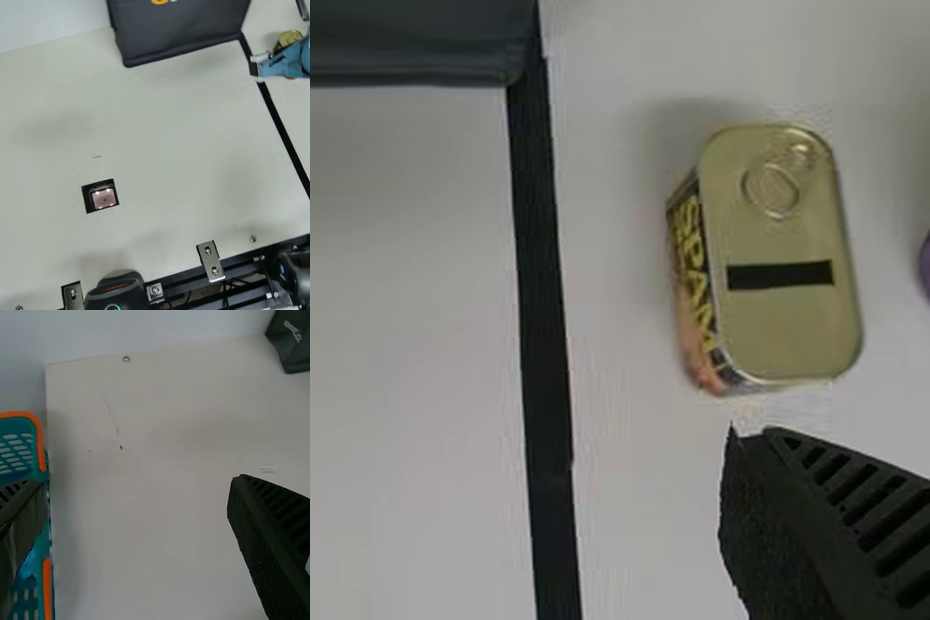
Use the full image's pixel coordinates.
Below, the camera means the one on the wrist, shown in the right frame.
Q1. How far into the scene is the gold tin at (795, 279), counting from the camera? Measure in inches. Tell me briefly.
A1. Relative to the camera, the gold tin at (795, 279) sits at a depth of 12.1 inches.

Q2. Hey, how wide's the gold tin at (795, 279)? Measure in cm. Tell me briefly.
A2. To grasp the gold tin at (795, 279), the gripper must open about 6.5 centimeters.

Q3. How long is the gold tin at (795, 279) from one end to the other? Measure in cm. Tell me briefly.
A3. Along its longest axis, the gold tin at (795, 279) measures 10.1 centimeters.

